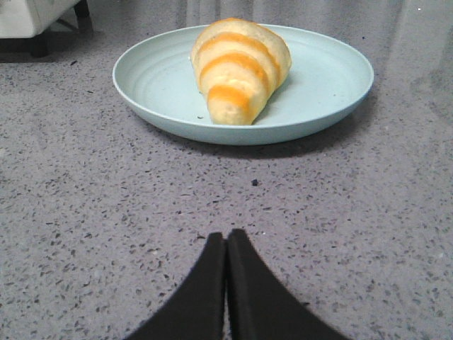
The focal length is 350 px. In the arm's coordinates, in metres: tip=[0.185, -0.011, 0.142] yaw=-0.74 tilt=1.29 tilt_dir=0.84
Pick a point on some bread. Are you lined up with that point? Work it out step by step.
Bread: pixel (237, 67)
Going straight down, the gripper lands at: (235, 319)
Offset right in the image ≈ 0.009 m
Offset up in the image ≈ 0.165 m
Image right, in the arm's axes = (cos(yaw), sin(yaw)) = (cos(-0.74), sin(-0.74)) = (0.738, -0.674)
Image up, in the arm's axes = (-sin(yaw), cos(yaw)) = (0.674, 0.738)
Move = offset right · image right + offset up · image up = 0.009 · (0.738, -0.674) + 0.165 · (0.674, 0.738) = (0.118, 0.116) m
Target = tip + move = (0.185, -0.011) + (0.118, 0.116) = (0.303, 0.105) m
Length of the move = √(0.118² + 0.116²) = 0.165 m
Lined up (within 0.02 m)? 0.165 ≥ 0.02, so no
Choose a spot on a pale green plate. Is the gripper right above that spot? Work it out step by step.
Pale green plate: pixel (322, 85)
Going straight down, the gripper lands at: (235, 319)
Offset right in the image ≈ 0.081 m
Offset up in the image ≈ 0.203 m
Image right, in the arm's axes = (cos(yaw), sin(yaw)) = (cos(-0.74), sin(-0.74)) = (0.738, -0.674)
Image up, in the arm's axes = (-sin(yaw), cos(yaw)) = (0.674, 0.738)
Move = offset right · image right + offset up · image up = 0.081 · (0.738, -0.674) + 0.203 · (0.674, 0.738) = (0.197, 0.095) m
Target = tip + move = (0.185, -0.011) + (0.197, 0.095) = (0.382, 0.084) m
Length of the move = √(0.197² + 0.095²) = 0.219 m
Lined up (within 0.02 m)? 0.219 ≥ 0.02, so no
